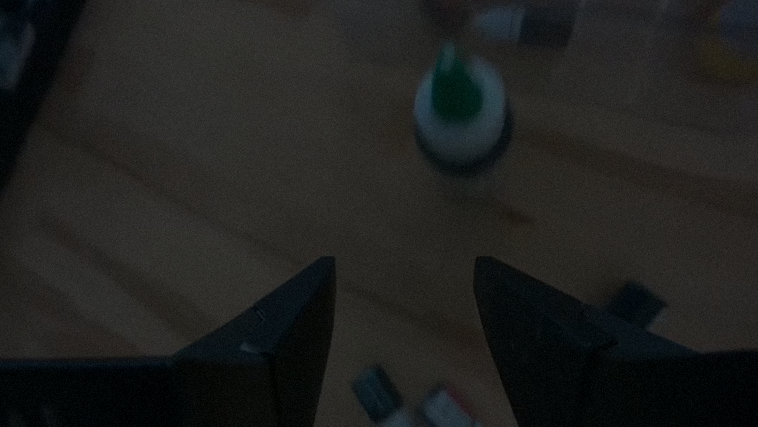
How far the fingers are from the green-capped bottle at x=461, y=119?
About 4.9 centimetres from the green-capped bottle at x=461, y=119.
